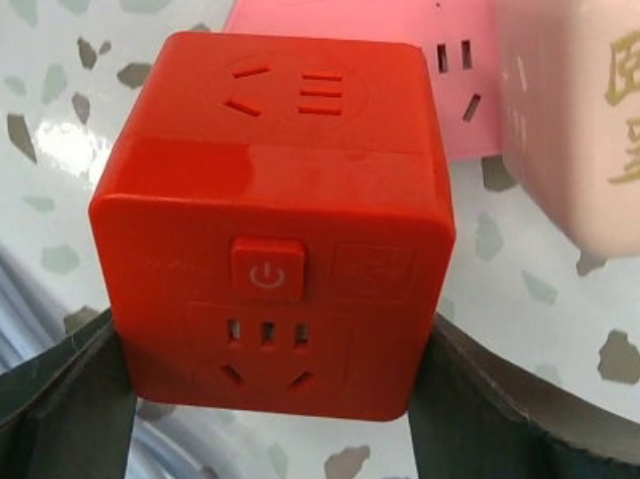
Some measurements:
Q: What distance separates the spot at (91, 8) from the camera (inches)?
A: 8.0 in.
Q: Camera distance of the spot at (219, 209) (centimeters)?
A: 9.8 cm.
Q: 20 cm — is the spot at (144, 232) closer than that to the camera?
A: Yes.
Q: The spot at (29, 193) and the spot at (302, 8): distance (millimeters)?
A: 119 mm.
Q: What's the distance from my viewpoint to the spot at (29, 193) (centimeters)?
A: 21.5 cm.
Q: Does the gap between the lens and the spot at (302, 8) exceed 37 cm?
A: No.
